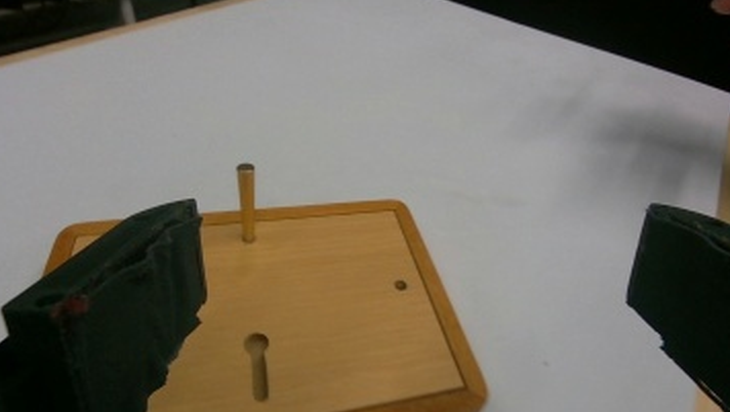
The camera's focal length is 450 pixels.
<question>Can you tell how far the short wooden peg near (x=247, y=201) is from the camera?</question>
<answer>0.206 m</answer>
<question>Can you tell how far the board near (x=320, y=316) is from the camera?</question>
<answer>0.190 m</answer>
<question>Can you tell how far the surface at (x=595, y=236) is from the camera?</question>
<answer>0.279 m</answer>
